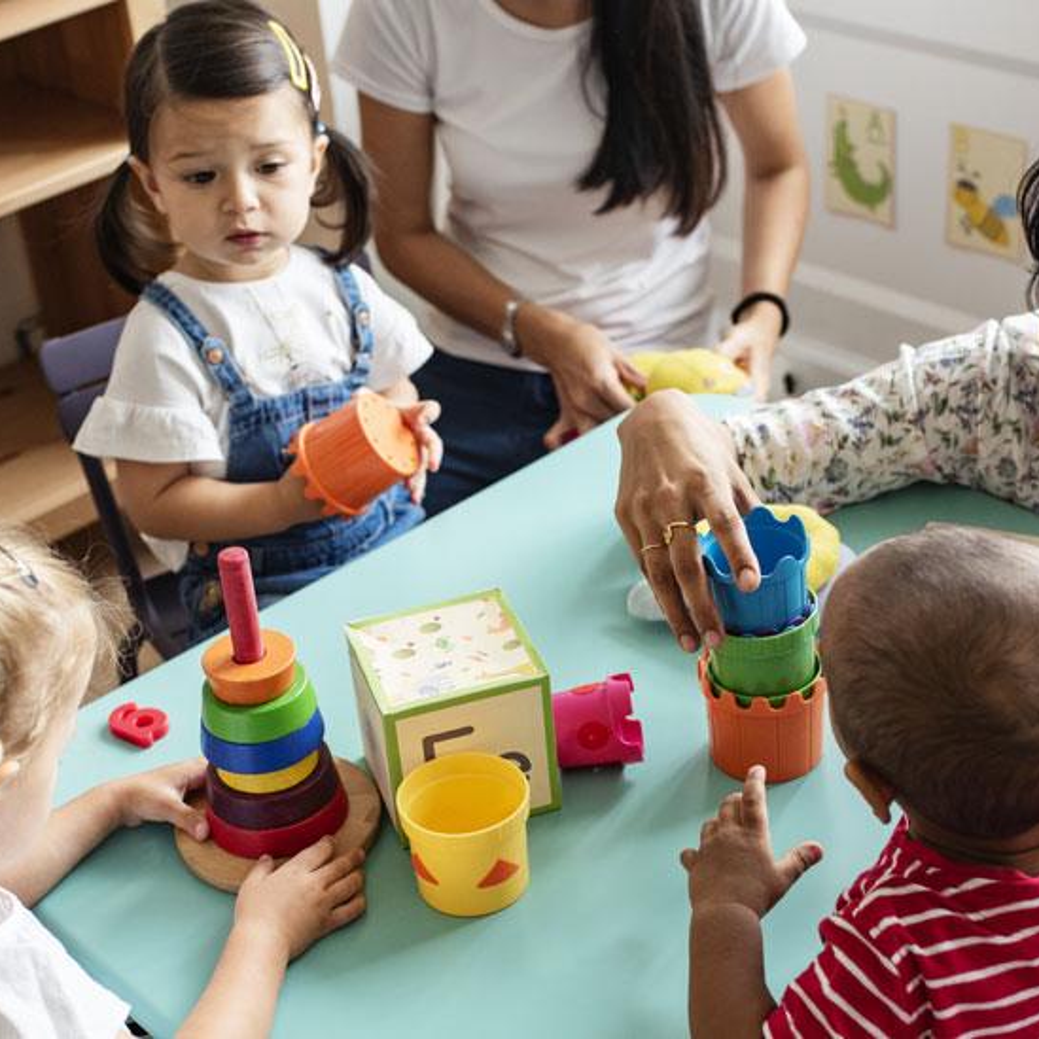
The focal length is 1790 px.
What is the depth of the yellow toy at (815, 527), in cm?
155.6
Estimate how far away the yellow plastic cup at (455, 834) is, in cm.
128.7
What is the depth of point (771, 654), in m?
1.350
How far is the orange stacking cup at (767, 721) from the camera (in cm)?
136.9
